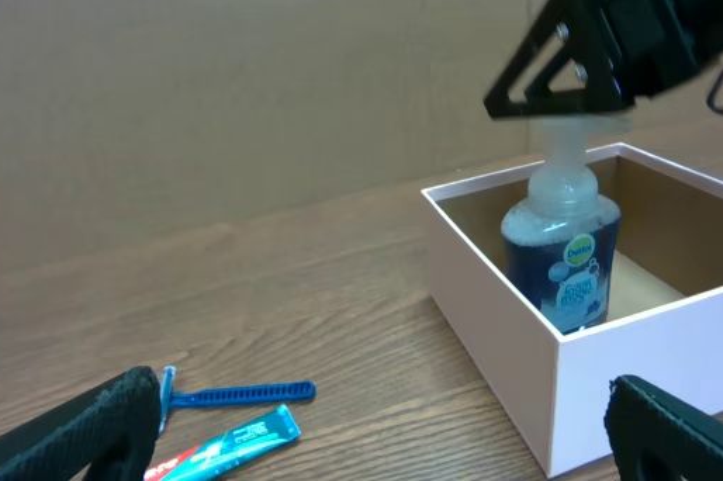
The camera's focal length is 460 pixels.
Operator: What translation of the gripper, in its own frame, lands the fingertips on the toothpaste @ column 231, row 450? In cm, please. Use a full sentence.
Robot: The fingertips will meet the toothpaste @ column 231, row 450 after a gripper-frame move of 9.5 centimeters to the left, 17.2 centimeters down and 11.9 centimeters forward.
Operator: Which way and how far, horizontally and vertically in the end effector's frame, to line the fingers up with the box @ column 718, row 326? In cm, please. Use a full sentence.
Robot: Aligning the claw with the box @ column 718, row 326 in the tool frame takes 16.1 centimeters to the right and 6.8 centimeters down.
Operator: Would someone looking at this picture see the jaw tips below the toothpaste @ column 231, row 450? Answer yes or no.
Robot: No.
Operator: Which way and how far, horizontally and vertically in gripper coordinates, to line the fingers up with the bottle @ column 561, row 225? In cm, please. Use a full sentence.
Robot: The in-plane displacement from the gripper axis to the bottle @ column 561, row 225 amounts to 10.8 centimeters to the right and 5.0 centimeters down.
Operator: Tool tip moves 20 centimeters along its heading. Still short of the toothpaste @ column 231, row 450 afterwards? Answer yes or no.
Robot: no
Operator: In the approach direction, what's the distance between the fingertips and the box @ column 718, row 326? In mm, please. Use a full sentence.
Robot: The along-axis distance from the fingertips to the box @ column 718, row 326 works out to 107 millimeters.
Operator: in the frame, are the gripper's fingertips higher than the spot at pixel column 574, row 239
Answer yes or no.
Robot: No.
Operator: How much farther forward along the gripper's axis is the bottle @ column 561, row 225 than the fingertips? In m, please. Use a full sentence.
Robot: The remaining forward travel before the fingers are even with the bottle @ column 561, row 225 is 0.184 meters.
